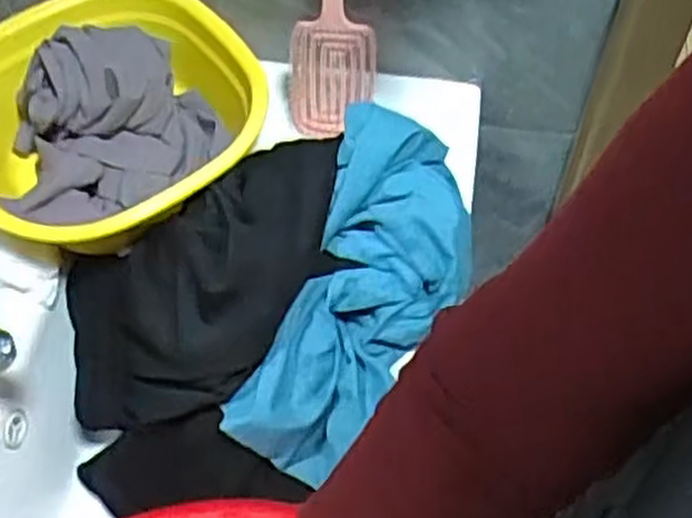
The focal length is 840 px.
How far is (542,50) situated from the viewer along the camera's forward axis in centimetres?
79.0

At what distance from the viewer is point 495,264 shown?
3.494ft

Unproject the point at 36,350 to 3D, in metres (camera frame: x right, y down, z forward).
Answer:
(-0.266, 0.079, 0.727)

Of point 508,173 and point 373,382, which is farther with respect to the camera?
point 508,173

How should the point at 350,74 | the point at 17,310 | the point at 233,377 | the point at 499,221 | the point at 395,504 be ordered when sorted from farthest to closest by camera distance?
the point at 499,221 → the point at 350,74 → the point at 17,310 → the point at 233,377 → the point at 395,504

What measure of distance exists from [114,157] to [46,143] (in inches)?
2.26

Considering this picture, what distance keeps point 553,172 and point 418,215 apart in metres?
0.349

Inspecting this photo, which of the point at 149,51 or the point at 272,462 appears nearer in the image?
the point at 272,462

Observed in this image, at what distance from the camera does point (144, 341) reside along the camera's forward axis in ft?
2.197

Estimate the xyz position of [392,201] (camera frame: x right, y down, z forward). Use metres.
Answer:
(0.036, -0.045, 0.647)

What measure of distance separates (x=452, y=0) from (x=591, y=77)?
16.5 cm

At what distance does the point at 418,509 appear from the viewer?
0.347 metres

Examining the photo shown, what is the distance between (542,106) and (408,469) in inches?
22.77

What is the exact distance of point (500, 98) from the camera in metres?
0.842

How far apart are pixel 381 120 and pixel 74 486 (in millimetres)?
429

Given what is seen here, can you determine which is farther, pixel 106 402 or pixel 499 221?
pixel 499 221

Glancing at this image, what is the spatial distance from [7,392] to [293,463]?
9.54 inches

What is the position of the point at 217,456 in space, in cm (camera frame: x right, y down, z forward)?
(-10.6, 16.4, 70.0)

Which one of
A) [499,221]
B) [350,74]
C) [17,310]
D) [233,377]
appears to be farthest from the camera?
[499,221]

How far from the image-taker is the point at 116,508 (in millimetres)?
722

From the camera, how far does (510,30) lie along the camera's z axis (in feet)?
2.523

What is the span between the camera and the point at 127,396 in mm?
675

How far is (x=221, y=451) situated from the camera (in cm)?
69.6
